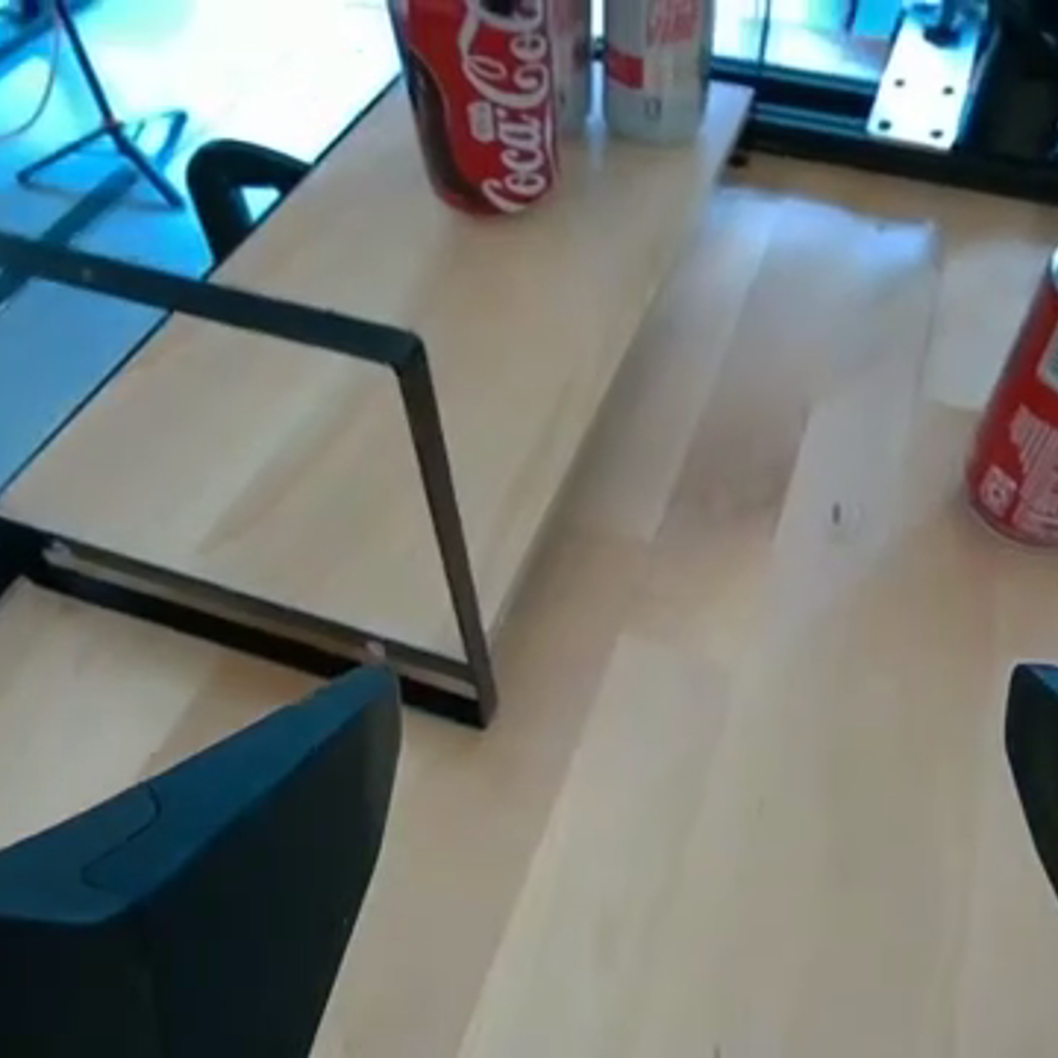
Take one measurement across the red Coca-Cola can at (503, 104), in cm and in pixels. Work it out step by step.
Physical size ~ 6.2 cm
Edge pixels: (416, 108), (554, 103)
Size in the image = sqrt((554 - 416)**2 + (108 - 103)**2) = 138 px
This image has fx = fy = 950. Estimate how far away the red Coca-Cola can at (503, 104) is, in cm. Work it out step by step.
Distance from the camera = focal length * physical size / size in the image = 950 * 6.2 / 138 = 42.7 cm
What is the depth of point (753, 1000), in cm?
29.1
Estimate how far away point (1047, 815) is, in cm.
9.6
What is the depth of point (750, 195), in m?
0.558
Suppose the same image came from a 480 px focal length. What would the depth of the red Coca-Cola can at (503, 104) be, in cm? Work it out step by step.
Distance from the camera = focal length * physical size / size in the image = 480 * 6.2 / 138 = 21.6 cm
